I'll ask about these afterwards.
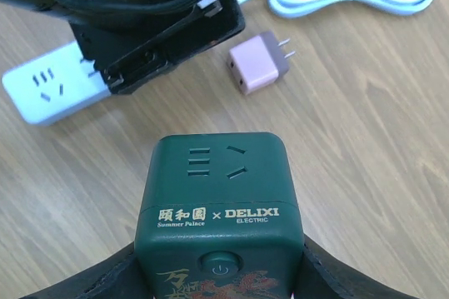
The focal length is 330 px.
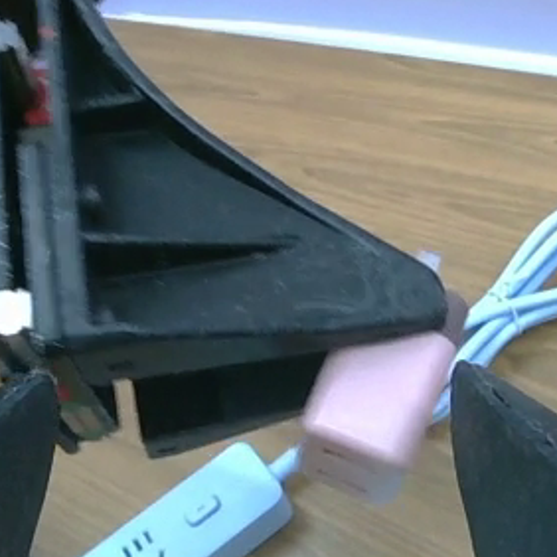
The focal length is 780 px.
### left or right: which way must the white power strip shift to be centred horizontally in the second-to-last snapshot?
Right.

